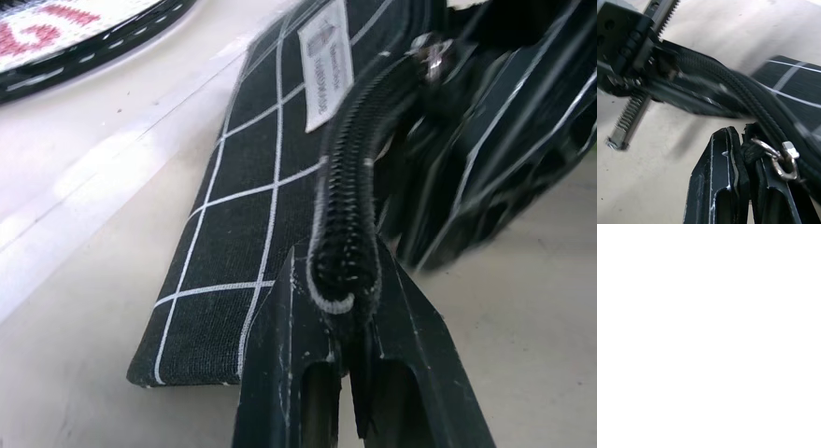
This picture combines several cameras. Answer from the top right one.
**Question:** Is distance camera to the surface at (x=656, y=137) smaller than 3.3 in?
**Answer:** nope

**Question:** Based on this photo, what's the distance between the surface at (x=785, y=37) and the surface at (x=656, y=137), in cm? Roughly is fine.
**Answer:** 15

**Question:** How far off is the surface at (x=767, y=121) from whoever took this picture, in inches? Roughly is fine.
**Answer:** 3

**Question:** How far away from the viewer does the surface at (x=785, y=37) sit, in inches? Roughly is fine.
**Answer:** 7

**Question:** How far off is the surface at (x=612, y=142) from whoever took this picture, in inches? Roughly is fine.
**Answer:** 4

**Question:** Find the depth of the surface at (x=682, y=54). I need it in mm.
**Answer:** 100

